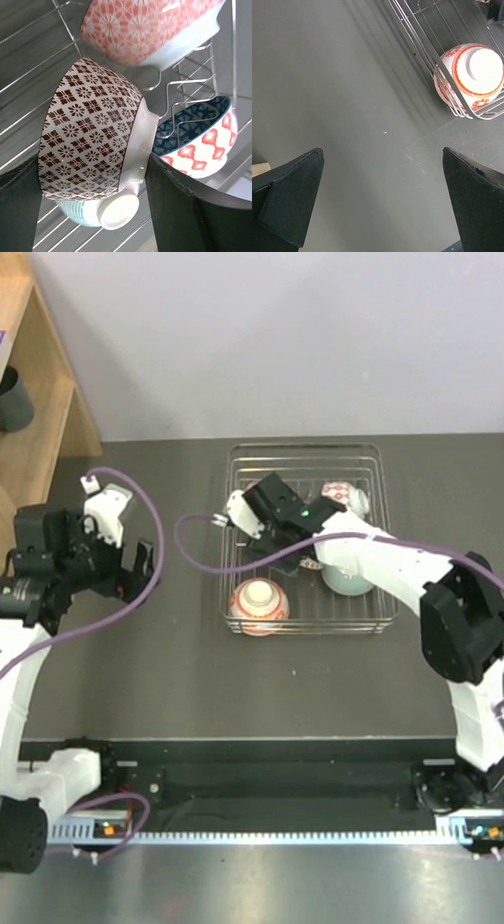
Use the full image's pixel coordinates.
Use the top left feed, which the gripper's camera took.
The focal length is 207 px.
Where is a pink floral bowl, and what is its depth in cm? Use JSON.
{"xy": [143, 26], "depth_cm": 11.7}
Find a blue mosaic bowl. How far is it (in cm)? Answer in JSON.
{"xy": [195, 142], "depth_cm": 18.4}
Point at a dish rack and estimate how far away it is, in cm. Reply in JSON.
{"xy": [12, 47], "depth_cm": 18.5}
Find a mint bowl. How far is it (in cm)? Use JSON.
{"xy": [82, 215], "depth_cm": 22.2}
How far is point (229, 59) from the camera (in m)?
0.348
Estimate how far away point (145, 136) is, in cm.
13.0
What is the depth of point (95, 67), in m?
0.135
